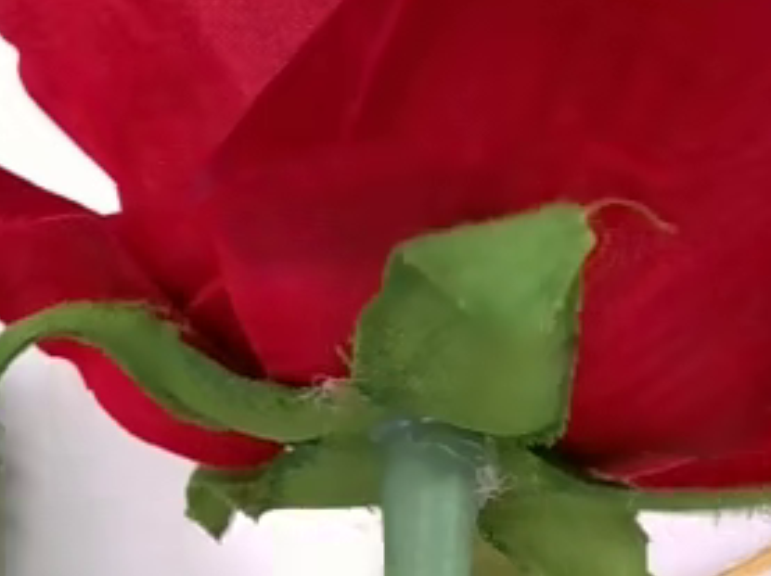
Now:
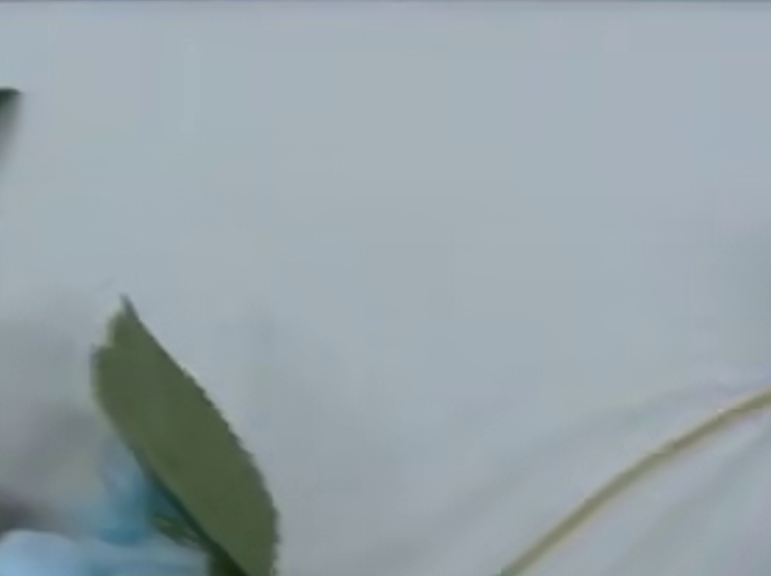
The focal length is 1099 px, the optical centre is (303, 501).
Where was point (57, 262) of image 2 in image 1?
out of view
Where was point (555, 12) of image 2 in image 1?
out of view
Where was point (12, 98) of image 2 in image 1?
out of view
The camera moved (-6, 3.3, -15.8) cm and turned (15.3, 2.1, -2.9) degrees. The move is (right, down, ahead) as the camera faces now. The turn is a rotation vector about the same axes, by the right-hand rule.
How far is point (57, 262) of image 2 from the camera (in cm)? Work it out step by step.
Same point in image 1: out of view, so can't triangulate
Estimated depth ≈ 38.9 cm
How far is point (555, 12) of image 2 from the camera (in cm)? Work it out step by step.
Same point in image 1: out of view, so can't triangulate
Estimated depth ≈ 43.1 cm
